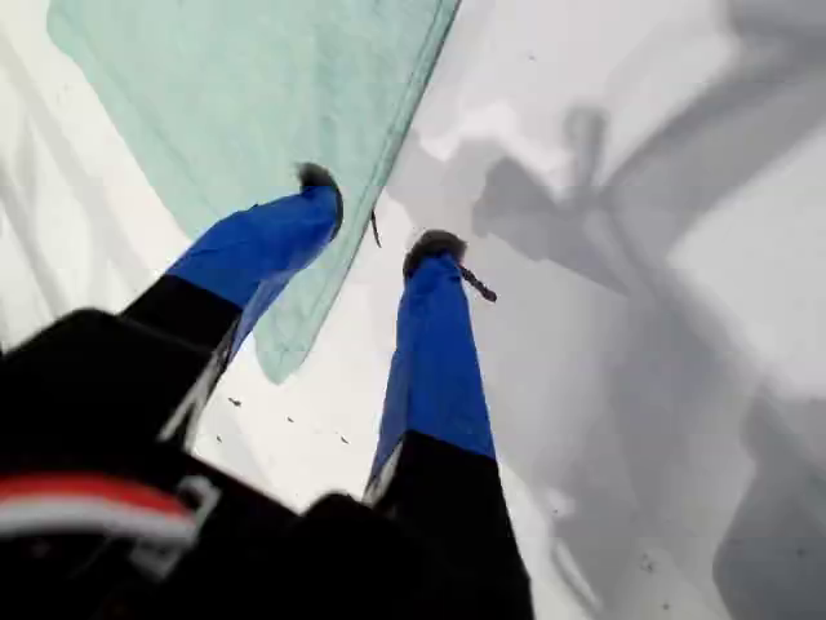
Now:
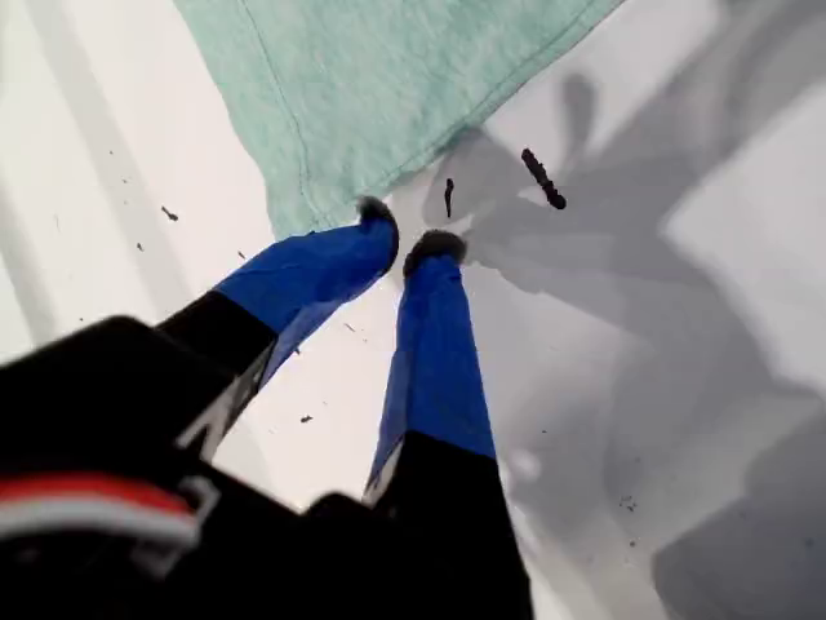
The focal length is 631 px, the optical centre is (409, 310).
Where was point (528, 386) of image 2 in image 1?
[525, 463]
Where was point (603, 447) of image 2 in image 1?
[604, 503]
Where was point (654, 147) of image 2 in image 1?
[539, 220]
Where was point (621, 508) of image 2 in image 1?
[643, 564]
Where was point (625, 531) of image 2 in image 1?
[654, 592]
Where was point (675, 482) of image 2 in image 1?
[675, 517]
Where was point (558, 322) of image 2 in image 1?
[526, 391]
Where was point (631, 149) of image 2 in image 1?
[524, 227]
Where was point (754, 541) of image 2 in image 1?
[766, 558]
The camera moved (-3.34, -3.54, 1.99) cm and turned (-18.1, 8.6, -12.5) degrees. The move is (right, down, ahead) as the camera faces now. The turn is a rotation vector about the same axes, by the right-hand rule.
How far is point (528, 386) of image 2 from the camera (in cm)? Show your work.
Same point in image 1: (525, 463)
Lens distortion: small
With the camera's turn undone = (525, 463) rotated by (18.1, -8.6, 12.5) degrees = (414, 272)
Parallax in x = 414 − 528 = -114 px
Pixels from centre = 414 − 409 = 5 px
Depth = (focal length × move right − pixels from centre × move ahead) / parallax = (631 × (-3.34) − 5 × 1.99) / (-114) = (-2107.54 − 9.95) / (-114) = -2117.49 / (-114) = 18.6 cm
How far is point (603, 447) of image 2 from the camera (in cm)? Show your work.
Same point in image 1: (604, 503)
Lens distortion: small
With the camera's turn undone = (604, 503) rotated by (18.1, -8.6, 12.5) degrees = (476, 321)
Parallax in x = 476 − 603 = -127 px
Pixels from centre = 476 − 409 = 67 px
Depth = (focal length × move right − pixels from centre × move ahead) / parallax = (631 × (-3.34) − 67 × 1.99) / (-127) = (-2107.54 − 133.33) / (-127) = -2240.87 / (-127) = 17.6 cm
